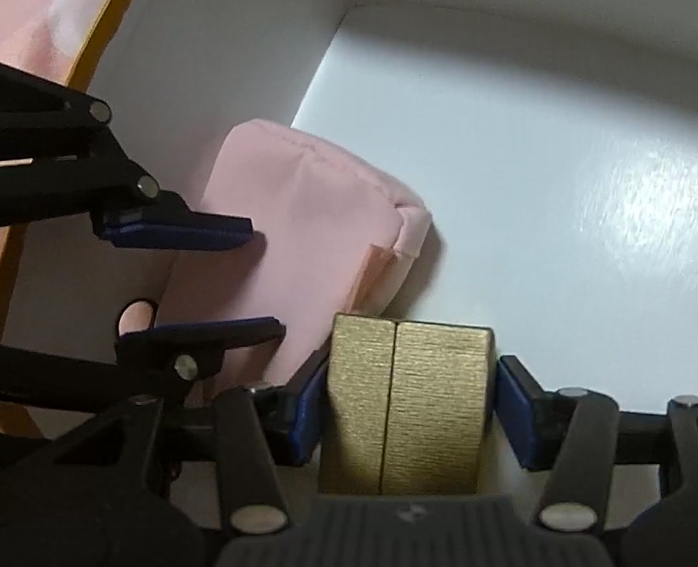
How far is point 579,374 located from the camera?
6.77 inches

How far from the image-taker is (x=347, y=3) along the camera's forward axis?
234mm

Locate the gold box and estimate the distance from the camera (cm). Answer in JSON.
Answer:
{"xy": [406, 402], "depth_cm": 12.4}

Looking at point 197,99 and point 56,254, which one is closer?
point 56,254

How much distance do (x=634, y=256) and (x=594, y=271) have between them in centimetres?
1.6

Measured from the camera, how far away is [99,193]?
0.448 ft

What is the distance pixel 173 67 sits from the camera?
17.7 cm

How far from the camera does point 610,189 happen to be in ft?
0.568

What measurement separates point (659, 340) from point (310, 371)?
12.1 cm

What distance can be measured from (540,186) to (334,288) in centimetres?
8.5

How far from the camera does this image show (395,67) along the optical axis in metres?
0.220

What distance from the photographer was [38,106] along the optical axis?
0.421 feet

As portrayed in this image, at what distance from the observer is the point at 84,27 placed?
0.229 metres

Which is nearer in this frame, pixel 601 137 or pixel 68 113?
pixel 68 113

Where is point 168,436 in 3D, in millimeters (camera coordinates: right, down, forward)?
(-34, 29, 92)

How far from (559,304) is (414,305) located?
5.5 centimetres

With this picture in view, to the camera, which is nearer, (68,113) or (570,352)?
(68,113)

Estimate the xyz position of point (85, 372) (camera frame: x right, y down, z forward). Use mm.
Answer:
(-63, 22, 114)
